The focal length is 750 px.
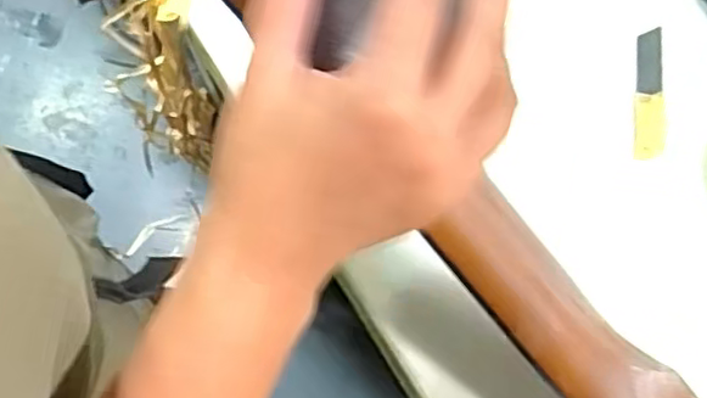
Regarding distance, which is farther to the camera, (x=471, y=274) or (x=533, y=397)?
(x=533, y=397)

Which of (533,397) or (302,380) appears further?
(302,380)

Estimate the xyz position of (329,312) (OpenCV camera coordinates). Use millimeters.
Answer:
(-39, 180, 1194)

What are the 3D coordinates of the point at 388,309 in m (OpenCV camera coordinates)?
(0.022, 0.069, 0.464)

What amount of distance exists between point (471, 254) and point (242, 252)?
4.67 inches

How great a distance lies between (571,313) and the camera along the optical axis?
34.2cm

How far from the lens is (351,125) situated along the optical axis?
0.223 meters

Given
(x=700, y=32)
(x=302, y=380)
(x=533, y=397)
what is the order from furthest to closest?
(x=302, y=380) > (x=700, y=32) > (x=533, y=397)

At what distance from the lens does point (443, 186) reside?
0.798ft

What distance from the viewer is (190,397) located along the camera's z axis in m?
0.245

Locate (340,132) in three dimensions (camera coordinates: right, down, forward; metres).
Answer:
(-0.004, -0.020, 0.224)

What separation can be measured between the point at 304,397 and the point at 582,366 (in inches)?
35.57

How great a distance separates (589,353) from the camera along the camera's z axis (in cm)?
34.8

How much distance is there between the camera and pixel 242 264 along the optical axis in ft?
0.794

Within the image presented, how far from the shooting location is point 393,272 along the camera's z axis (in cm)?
46.6

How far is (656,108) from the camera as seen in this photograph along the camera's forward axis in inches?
19.39

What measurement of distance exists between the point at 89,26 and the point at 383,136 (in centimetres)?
121.8

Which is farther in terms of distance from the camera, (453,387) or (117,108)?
(117,108)

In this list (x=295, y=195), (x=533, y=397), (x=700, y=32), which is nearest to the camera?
(x=295, y=195)

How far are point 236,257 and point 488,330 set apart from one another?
0.245m

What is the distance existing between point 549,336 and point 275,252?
159 mm

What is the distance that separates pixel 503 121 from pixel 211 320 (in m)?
0.121

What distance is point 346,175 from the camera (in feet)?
0.761
